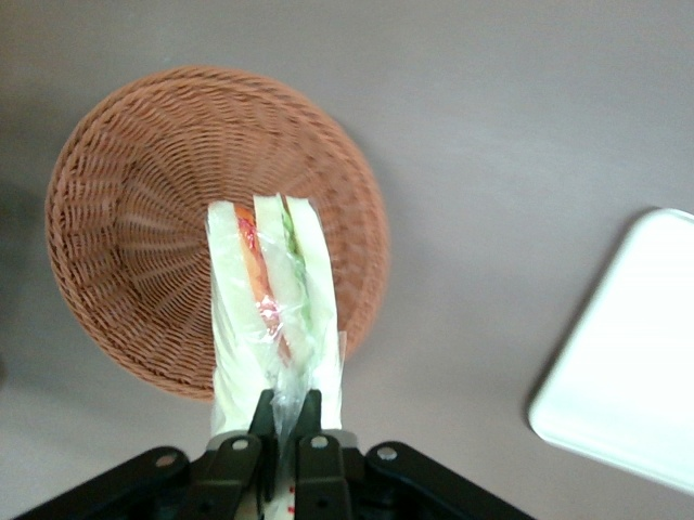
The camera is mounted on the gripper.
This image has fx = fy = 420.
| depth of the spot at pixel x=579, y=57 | 36.3 cm |
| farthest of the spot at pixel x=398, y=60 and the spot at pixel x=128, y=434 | The spot at pixel x=128, y=434 |
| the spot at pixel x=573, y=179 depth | 39.0 cm |
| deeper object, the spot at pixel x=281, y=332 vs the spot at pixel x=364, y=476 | The spot at pixel x=281, y=332 |
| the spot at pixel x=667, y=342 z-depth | 42.6 cm |
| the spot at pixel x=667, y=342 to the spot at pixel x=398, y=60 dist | 38.7 cm |
